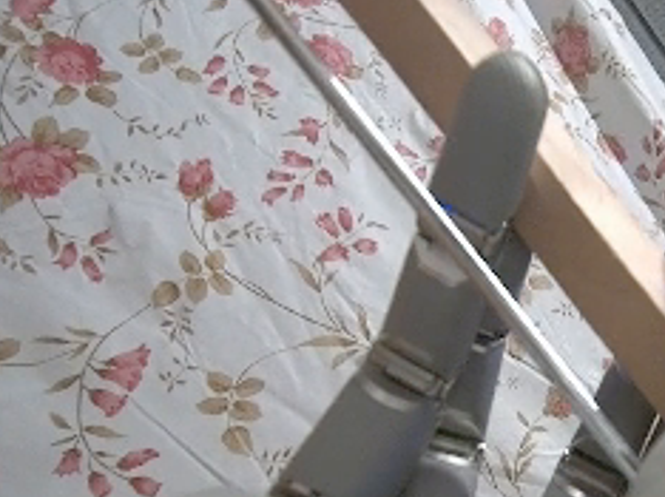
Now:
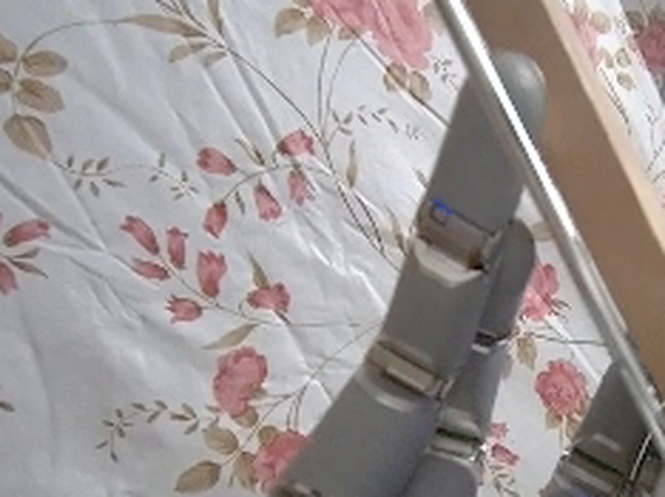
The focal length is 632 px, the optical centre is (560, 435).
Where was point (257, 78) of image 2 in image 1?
hidden
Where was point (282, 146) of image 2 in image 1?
hidden
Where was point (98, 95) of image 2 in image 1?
[284, 402]
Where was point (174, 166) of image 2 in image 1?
hidden
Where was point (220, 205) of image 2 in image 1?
hidden
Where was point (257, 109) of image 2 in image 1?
hidden
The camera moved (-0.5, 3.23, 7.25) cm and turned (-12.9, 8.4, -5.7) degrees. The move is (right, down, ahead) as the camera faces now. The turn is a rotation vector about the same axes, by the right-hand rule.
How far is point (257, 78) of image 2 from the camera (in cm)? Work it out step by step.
Same point in image 1: hidden, so can't triangulate
Estimated depth ≈ 44.7 cm
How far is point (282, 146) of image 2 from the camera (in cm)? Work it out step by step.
Same point in image 1: hidden, so can't triangulate
Estimated depth ≈ 45.1 cm
